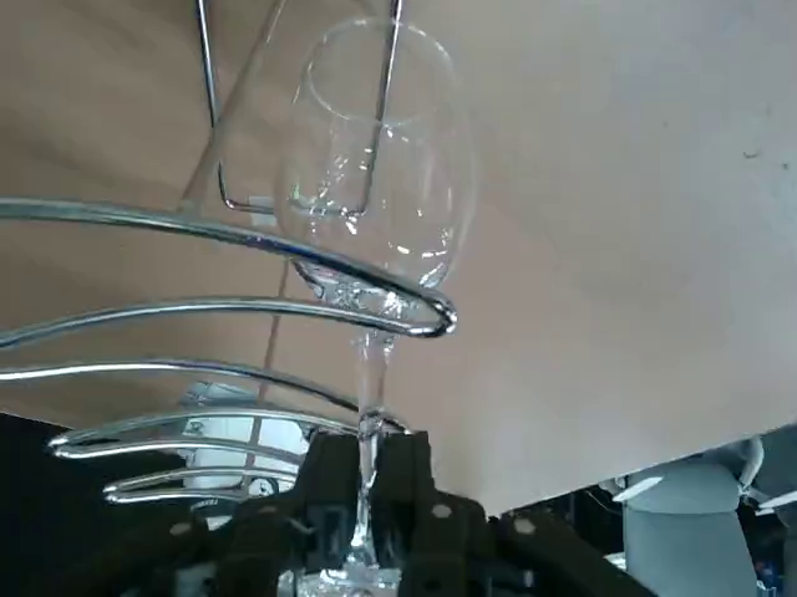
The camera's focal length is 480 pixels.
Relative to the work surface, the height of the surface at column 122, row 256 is 0.0cm.
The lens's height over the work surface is 32.2cm.
